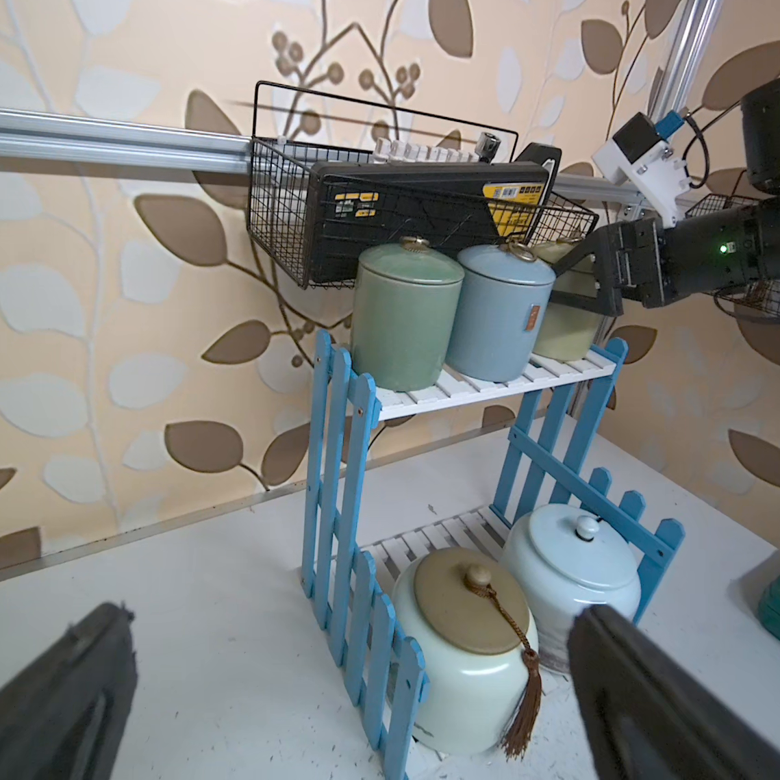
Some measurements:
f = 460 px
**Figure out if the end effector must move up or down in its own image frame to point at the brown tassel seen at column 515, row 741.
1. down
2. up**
1

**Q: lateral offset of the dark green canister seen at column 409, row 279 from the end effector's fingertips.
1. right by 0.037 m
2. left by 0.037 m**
1

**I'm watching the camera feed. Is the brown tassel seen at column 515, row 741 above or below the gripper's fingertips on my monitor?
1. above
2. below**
2

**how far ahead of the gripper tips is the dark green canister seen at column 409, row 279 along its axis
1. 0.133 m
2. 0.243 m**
2

